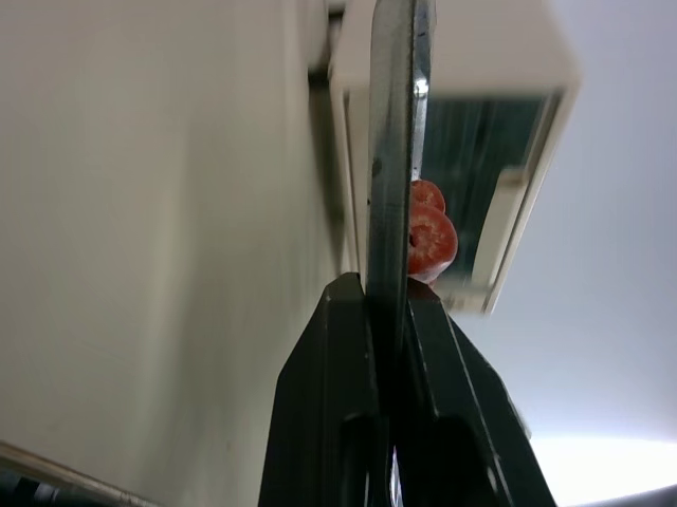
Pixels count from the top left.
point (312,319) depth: 7.5 cm
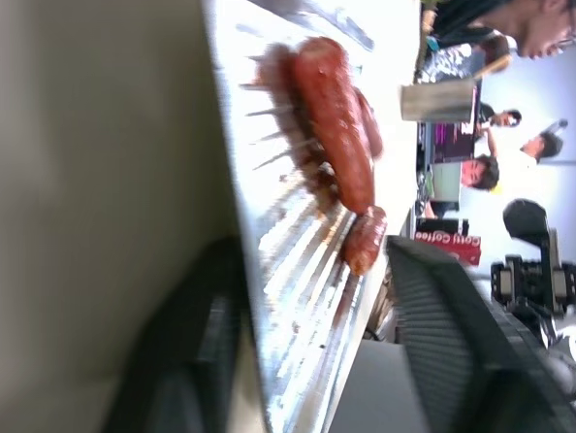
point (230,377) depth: 6.9 cm
